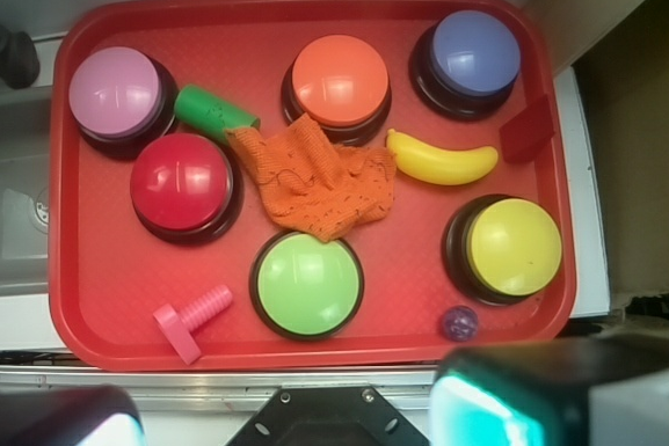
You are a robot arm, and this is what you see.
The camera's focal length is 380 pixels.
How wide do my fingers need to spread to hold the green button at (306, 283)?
8.0 centimeters.
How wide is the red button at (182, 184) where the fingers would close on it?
7.3 centimeters.
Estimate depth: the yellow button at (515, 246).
26.9 centimeters.
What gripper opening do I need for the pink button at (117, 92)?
6.8 centimeters.
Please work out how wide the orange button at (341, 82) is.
7.1 centimeters.
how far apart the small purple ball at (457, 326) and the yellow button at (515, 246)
7.1 centimeters.
